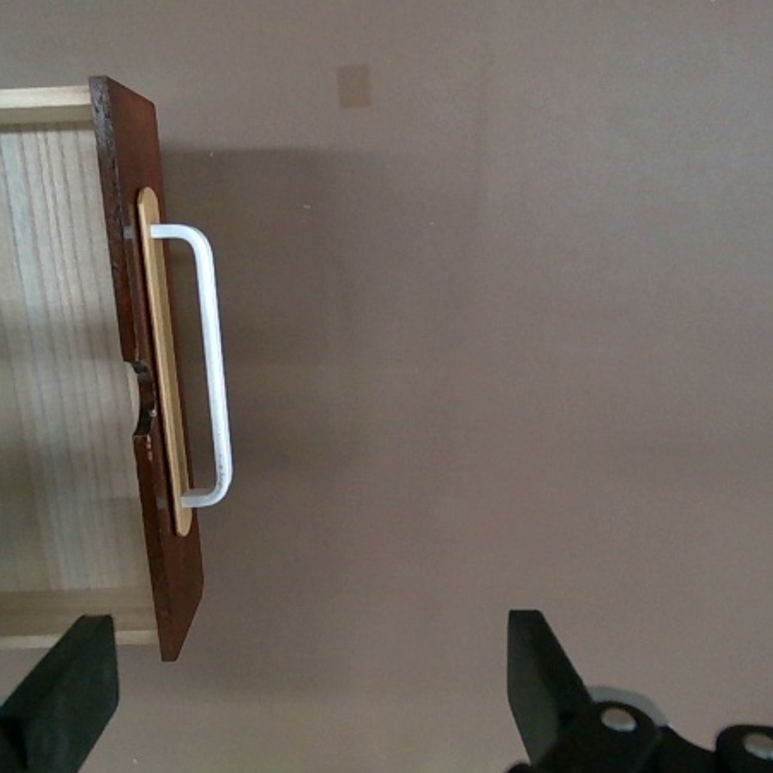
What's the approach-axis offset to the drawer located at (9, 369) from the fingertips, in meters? 0.253
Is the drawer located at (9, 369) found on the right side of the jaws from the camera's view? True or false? False.
